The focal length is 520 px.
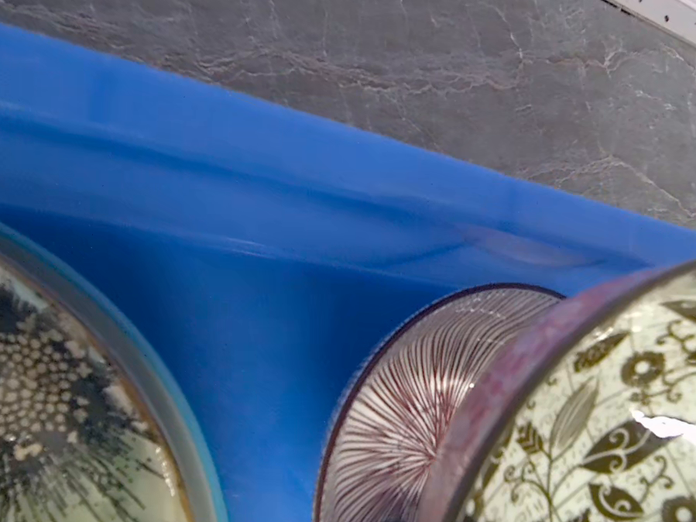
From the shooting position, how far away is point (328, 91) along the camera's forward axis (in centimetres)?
20.0

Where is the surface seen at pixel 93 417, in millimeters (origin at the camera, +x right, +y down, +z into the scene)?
(-56, 33, 127)

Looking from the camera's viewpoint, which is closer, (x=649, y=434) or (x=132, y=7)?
(x=649, y=434)

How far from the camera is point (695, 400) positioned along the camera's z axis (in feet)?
0.407

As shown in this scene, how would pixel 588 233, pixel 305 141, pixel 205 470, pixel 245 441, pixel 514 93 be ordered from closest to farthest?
1. pixel 305 141
2. pixel 588 233
3. pixel 205 470
4. pixel 245 441
5. pixel 514 93

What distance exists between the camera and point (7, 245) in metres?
0.124

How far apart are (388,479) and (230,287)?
0.076m

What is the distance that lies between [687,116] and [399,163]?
0.247 metres

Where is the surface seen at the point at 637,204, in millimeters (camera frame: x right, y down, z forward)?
(148, -27, 248)

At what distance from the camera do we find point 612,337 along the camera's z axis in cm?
12.1

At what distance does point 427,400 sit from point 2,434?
4.13 inches

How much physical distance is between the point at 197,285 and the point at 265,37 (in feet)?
0.285

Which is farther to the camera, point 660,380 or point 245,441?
point 245,441

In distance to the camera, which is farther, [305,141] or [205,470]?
[205,470]

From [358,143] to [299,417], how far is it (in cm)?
11.2

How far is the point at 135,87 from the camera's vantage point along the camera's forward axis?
8.5 centimetres

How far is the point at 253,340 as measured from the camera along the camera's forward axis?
0.586 feet

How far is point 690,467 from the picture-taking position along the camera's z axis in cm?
12.8

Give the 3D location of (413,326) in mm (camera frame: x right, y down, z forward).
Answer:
(18, 16, 137)

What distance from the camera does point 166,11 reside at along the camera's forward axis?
184 mm

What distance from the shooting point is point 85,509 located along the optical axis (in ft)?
0.428

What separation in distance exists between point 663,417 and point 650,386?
10 mm

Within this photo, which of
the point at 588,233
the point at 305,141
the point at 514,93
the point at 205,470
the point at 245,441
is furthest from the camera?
the point at 514,93
